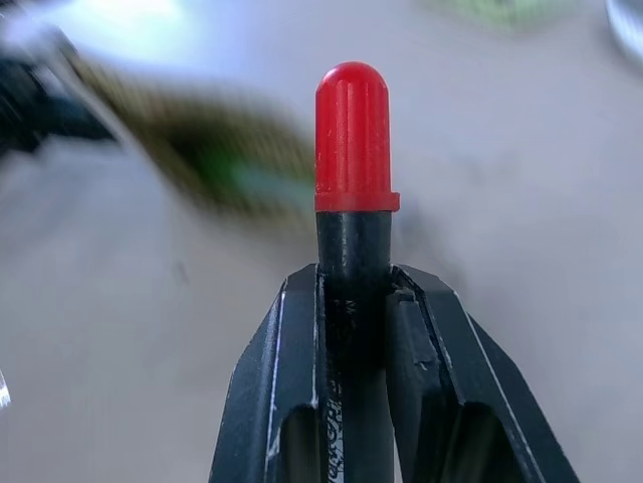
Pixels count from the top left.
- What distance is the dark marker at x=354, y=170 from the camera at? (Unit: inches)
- Roughly 3.3 in.
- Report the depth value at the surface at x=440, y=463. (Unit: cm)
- Roughly 6.3 cm.
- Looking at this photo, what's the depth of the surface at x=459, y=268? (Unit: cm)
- Roughly 18.2 cm.
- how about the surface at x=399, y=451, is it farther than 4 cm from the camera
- Yes.
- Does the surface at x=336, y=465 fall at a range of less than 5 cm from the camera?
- No.
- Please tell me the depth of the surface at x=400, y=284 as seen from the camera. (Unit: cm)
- Roughly 8.9 cm.
